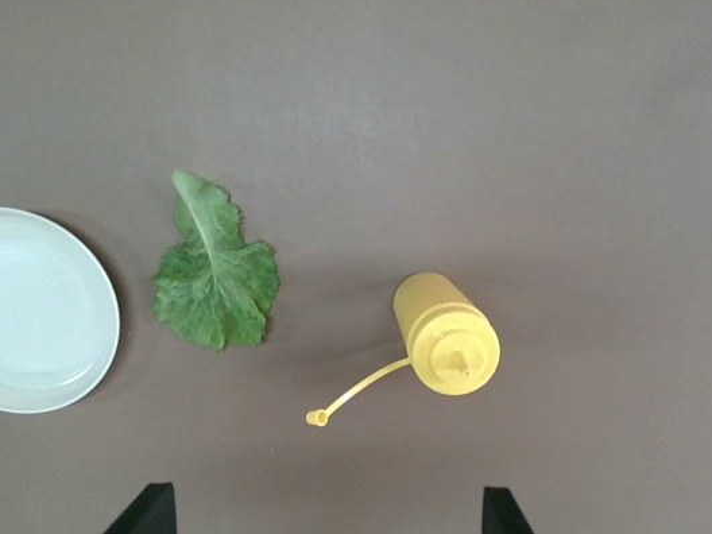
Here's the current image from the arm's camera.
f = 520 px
- With the origin at the mustard bottle located at (x=448, y=335) and x increasing to the right in the image, is the lettuce leaf's x coordinate positive or negative?
- negative
- In the camera view, does sliding the mustard bottle located at (x=448, y=335) away from the lettuce leaf mean moving it right or left?
- right
